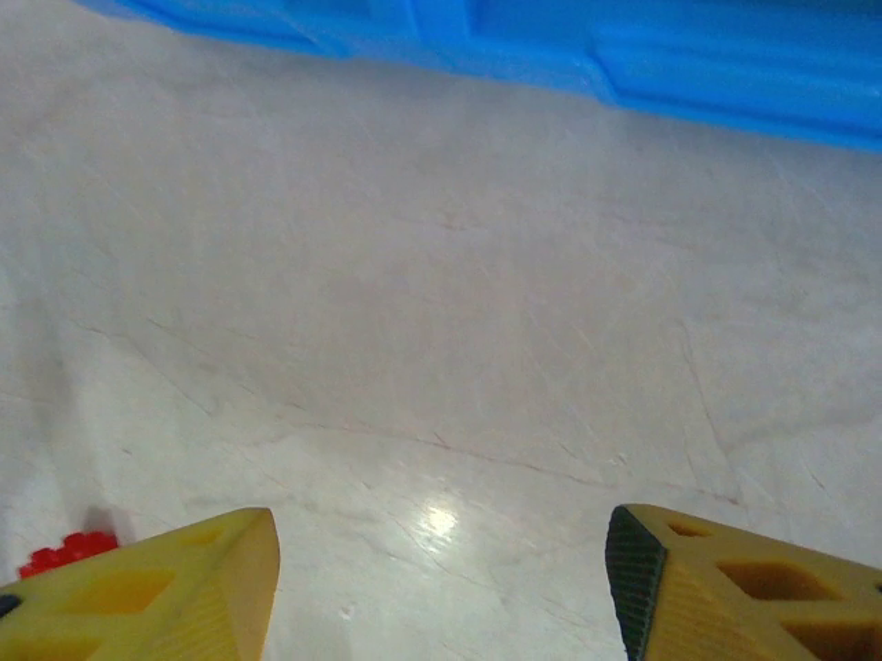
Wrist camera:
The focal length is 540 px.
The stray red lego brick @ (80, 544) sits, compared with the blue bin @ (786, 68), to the left in the photo.
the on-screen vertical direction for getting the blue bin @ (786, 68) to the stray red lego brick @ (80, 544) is down
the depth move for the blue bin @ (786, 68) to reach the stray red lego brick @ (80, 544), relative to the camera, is farther
